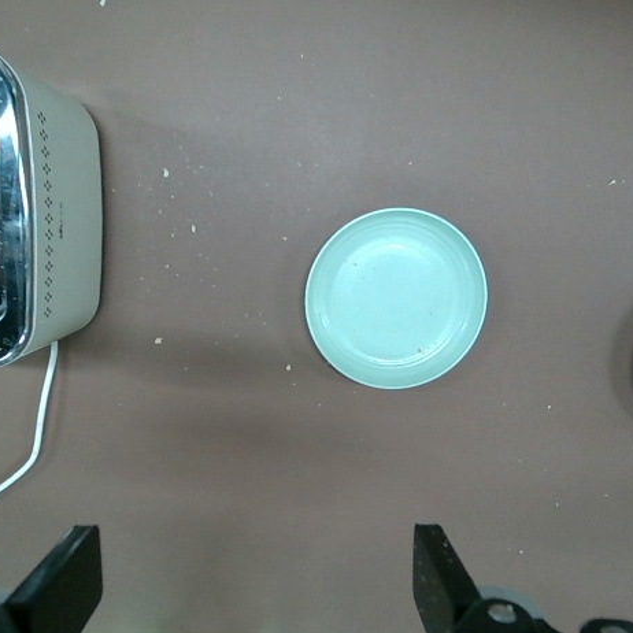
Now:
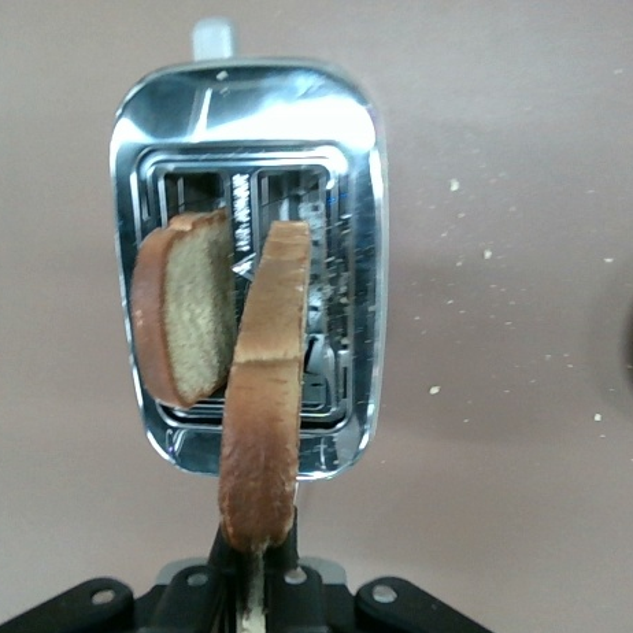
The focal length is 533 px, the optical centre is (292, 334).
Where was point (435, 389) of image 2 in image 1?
[158, 340]
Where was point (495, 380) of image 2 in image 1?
[206, 333]
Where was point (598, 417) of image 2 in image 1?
[288, 367]
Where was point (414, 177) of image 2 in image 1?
[135, 164]
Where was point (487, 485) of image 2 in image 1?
[206, 426]
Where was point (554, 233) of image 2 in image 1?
[243, 215]
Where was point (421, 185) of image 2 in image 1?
[141, 171]
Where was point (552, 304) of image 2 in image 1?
[246, 272]
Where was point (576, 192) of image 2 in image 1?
[256, 184]
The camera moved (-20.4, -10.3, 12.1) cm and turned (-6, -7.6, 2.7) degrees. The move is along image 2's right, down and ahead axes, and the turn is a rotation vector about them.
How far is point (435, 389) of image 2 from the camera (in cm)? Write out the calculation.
In image 1: (158, 340)
Lens distortion: small
Without the rotation = (158, 340) rotated by (6, 7.6, -2.7) degrees = (230, 289)
Parallax in x = 230 − 435 = -205 px
Pixels from centre = 230 − 292 = -62 px
Depth = (focal length × move right − pixels from centre × move ahead) / parallax = (533 × (-20.4) − (-62) × 12.1) / (-205) = (-10873.2 − (-750.2)) / (-205) = -10123 / (-205) = 49.4 cm
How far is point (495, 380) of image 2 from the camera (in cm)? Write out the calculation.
In image 1: (206, 333)
Lens distortion: small
Without the rotation = (206, 333) rotated by (6, 7.6, -2.7) degrees = (276, 280)
Parallax in x = 276 − 495 = -219 px
Pixels from centre = 276 − 292 = -16 px
Depth = (focal length × move right − pixels from centre × move ahead) / parallax = (533 × (-20.4) − (-16) × 12.1) / (-219) = (-10873.2 − (-193.6)) / (-219) = -10679.6 / (-219) = 48.8 cm
